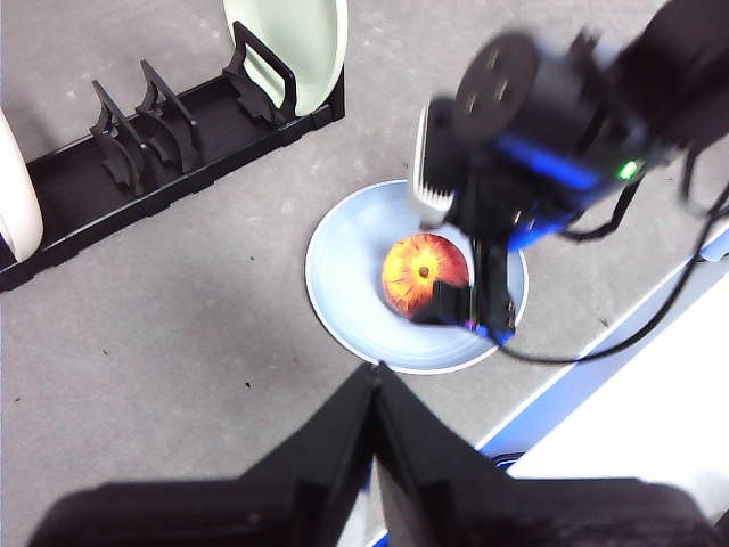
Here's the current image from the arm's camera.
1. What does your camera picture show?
It shows a black robot gripper over a red and yellow fruit on a light blue plate, near a black dish rack on a grey surface.
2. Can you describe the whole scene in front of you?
A red and yellow round fruit sits on a light blue plate on a grey surface, with another black robot gripper reaching over it. To the upper left is a black rack holding a pale green plate, with part of another pale plate at the left edge. The dark jaws of your own gripper are at the bottom.
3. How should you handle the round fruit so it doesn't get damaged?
Grip it gently, without squeezing hard.
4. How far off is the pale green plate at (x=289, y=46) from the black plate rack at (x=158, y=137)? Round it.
6 in
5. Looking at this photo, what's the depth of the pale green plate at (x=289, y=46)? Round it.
21 in
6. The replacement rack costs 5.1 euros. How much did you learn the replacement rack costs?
5.1 euros
